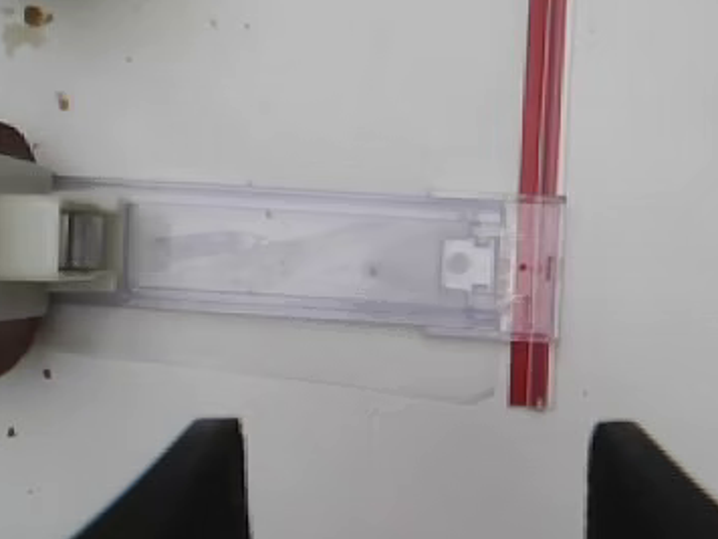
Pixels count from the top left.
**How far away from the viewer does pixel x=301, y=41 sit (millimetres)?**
264 mm

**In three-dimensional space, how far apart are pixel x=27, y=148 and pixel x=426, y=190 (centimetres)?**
10.1 cm

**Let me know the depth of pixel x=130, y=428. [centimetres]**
27.1 cm

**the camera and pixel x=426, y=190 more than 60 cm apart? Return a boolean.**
false

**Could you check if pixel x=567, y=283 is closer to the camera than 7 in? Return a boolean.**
false

